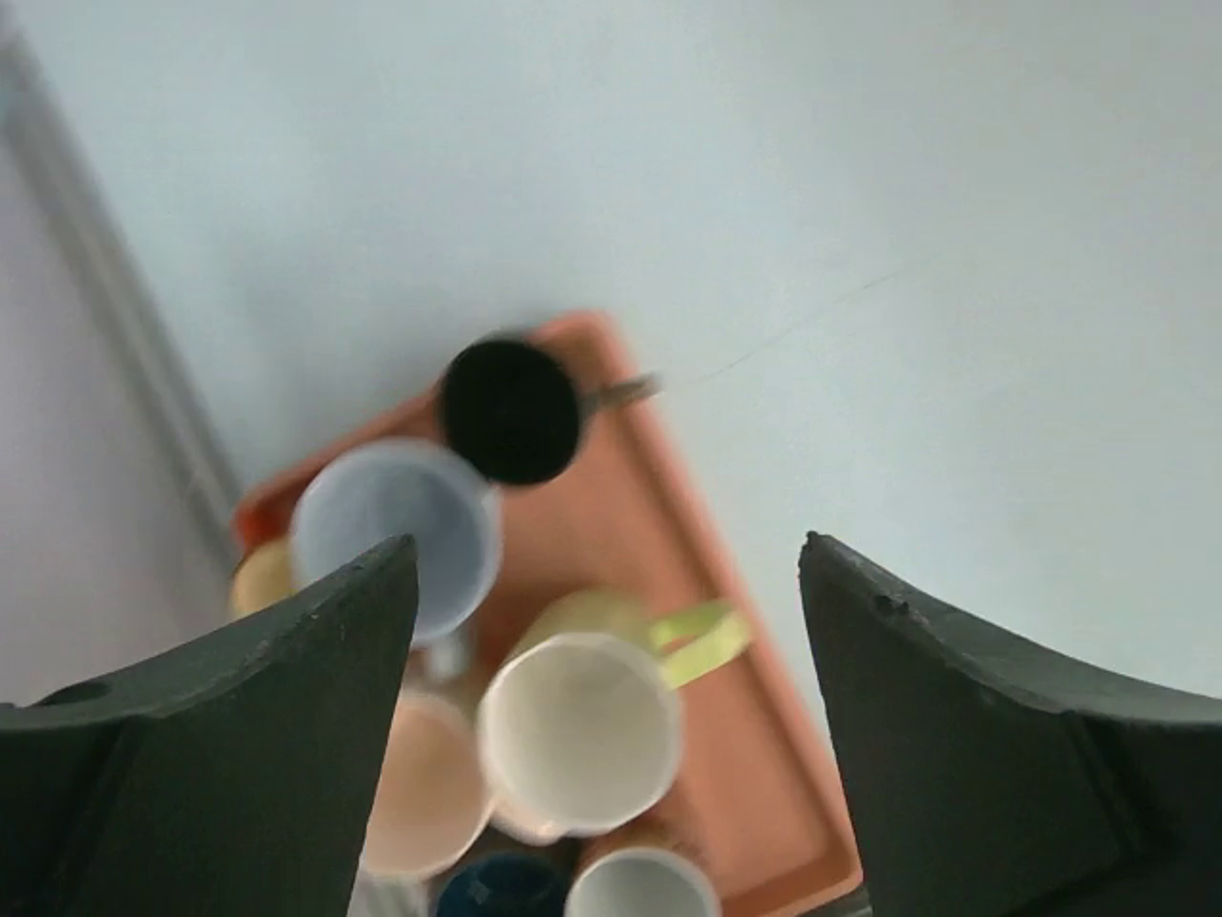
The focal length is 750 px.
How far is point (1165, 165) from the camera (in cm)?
40.0
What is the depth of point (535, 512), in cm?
41.0
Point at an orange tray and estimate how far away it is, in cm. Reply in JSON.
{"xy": [621, 520], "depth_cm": 40.9}
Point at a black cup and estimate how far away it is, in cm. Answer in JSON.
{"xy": [516, 411], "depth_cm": 32.9}
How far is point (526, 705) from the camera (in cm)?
30.9
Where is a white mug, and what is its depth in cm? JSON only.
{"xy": [388, 488], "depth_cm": 32.3}
